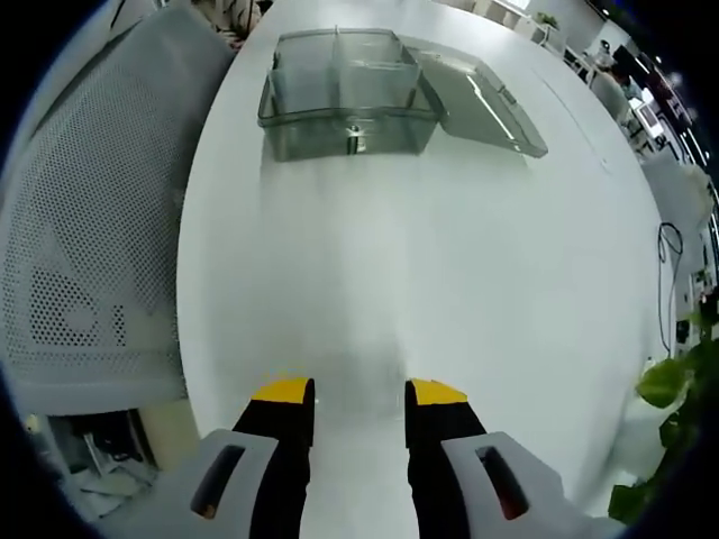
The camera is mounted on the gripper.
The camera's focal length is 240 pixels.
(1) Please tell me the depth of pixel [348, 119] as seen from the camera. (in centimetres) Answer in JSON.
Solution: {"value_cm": 11.4}
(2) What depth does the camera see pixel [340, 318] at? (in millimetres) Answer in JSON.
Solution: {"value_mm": 134}
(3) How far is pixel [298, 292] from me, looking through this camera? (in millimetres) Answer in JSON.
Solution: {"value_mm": 135}
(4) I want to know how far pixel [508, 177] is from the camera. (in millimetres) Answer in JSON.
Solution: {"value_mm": 166}
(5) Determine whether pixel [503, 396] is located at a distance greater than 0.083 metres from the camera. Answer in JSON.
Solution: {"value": true}
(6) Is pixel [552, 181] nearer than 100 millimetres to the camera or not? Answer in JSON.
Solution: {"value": false}
